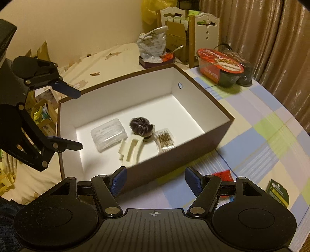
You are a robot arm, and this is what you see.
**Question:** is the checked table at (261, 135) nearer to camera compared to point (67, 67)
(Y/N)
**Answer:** Y

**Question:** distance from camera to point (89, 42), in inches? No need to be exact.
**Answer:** 50 inches

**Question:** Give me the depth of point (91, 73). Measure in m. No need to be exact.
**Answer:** 1.12 metres

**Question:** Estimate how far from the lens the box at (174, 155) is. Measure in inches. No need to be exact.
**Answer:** 10 inches

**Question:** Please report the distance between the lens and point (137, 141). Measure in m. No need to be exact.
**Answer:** 0.35 metres

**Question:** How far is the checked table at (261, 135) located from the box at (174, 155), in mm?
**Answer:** 326 millimetres

